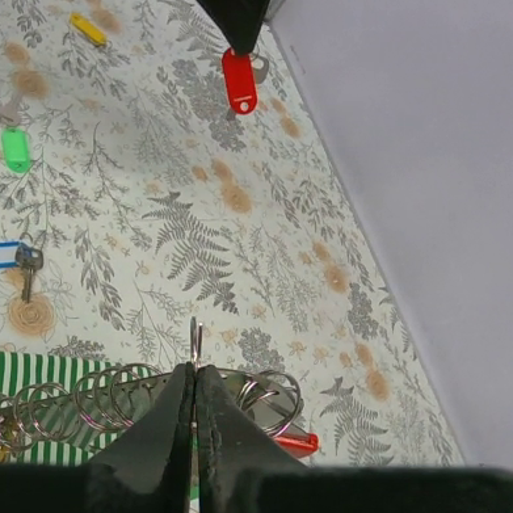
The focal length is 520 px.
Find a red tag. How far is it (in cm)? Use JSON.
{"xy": [238, 68], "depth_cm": 37.5}
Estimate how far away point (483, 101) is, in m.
0.648
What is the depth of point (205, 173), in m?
0.623
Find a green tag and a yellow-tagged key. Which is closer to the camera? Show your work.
Green tag: at (16, 146), depth ≈ 48.0 cm
Yellow-tagged key: at (78, 19), depth ≈ 60.6 cm
Depths: 48.0 < 60.6
Answer: green tag
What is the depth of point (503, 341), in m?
0.654
